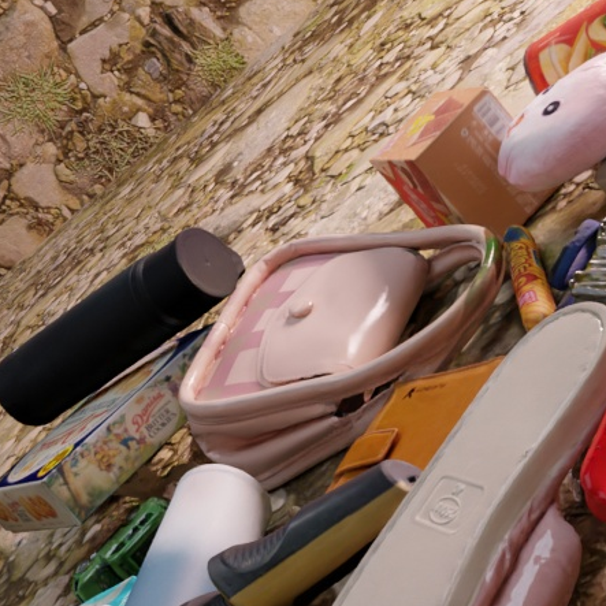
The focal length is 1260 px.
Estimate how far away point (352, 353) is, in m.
0.807
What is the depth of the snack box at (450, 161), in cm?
91.5
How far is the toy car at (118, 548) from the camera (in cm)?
87.4
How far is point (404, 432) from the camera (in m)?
0.685
